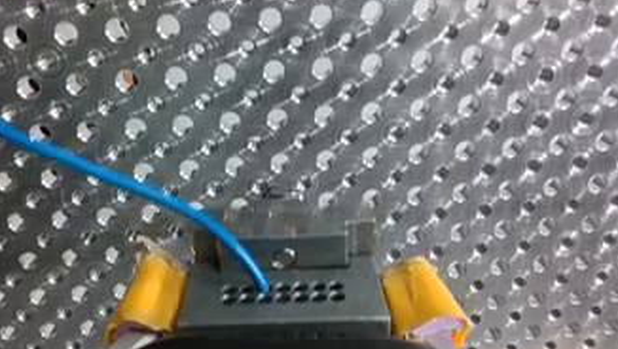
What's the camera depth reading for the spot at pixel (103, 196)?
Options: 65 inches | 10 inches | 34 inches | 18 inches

10 inches

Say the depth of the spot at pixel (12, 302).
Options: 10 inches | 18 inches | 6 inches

10 inches

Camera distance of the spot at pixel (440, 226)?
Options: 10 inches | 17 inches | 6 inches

10 inches

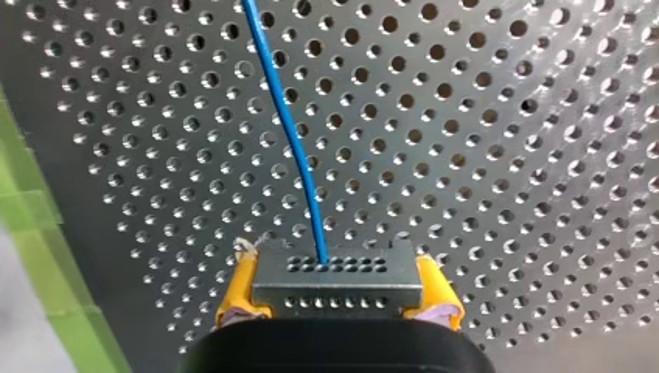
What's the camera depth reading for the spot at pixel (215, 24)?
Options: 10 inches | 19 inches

10 inches

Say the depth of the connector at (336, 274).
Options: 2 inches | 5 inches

5 inches

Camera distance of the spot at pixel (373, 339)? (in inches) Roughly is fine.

4 inches

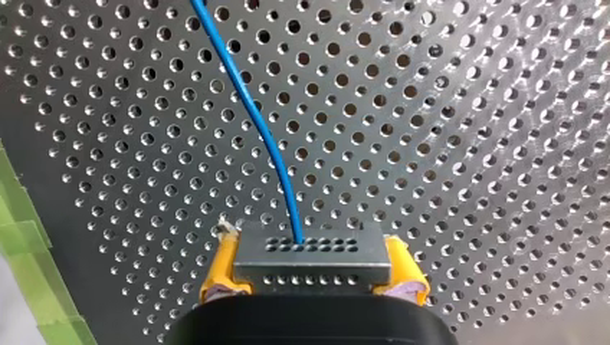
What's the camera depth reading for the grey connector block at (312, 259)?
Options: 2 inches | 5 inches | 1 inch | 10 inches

5 inches

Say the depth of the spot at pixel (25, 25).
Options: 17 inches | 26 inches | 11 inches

11 inches

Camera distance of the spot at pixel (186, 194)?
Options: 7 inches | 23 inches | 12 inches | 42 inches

12 inches

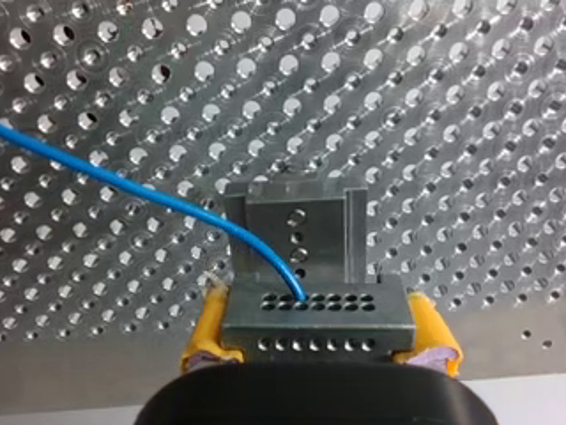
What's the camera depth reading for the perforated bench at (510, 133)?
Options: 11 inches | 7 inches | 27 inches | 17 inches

11 inches

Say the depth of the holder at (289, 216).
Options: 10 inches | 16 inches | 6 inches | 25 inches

6 inches

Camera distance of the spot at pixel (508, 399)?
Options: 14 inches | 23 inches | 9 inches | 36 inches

14 inches

